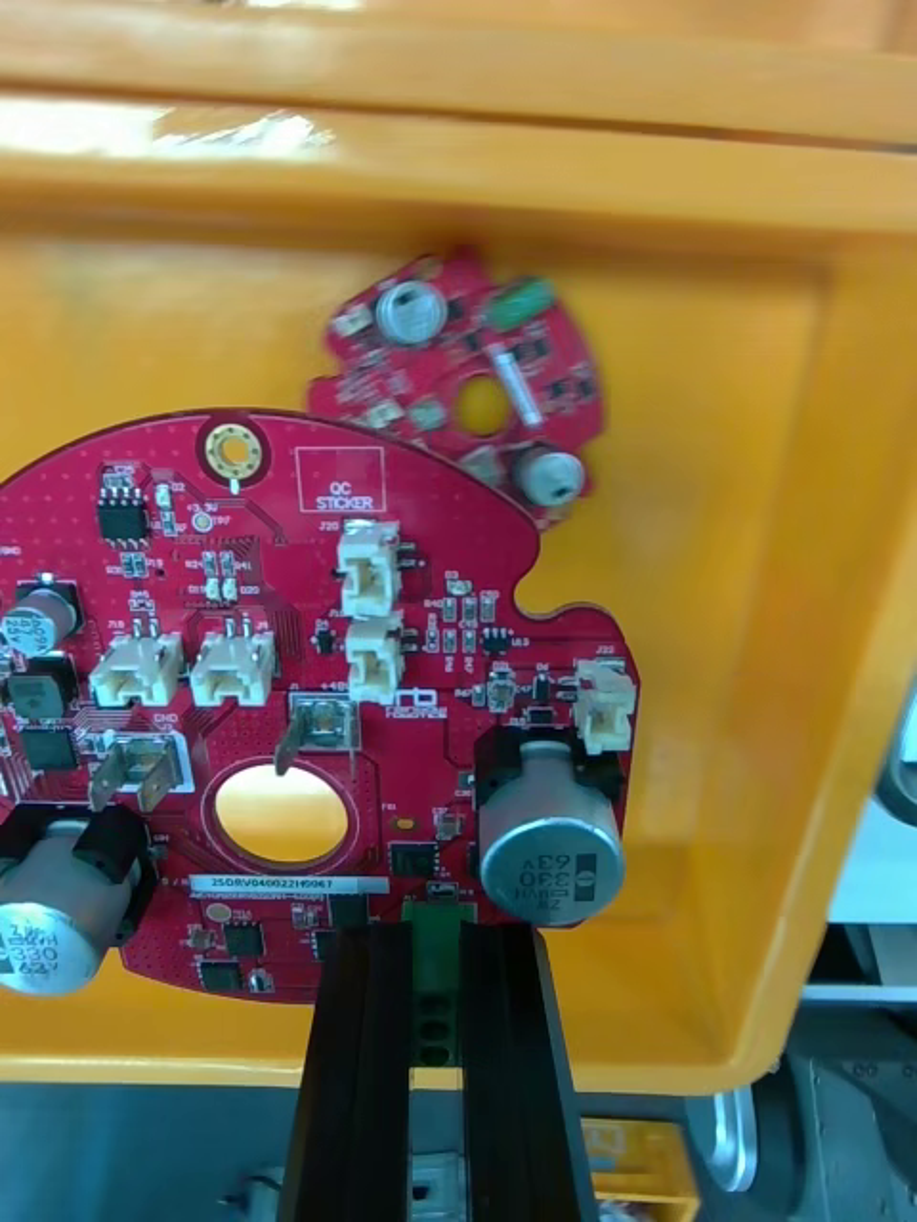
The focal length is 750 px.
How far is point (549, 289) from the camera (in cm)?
20.9
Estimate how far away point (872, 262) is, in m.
0.20
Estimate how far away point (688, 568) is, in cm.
26.1
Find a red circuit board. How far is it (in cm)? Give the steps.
Location: (405, 392)
Opposite edges: (342, 307), (595, 434)
Size in pixels = √((595 - 342)² + (434 - 307)²) = 283 px
True size ≈ 8.6 cm
Depth = focal length · true size / size in pixels = 750 · 8.6 / 283 = 22.8 cm
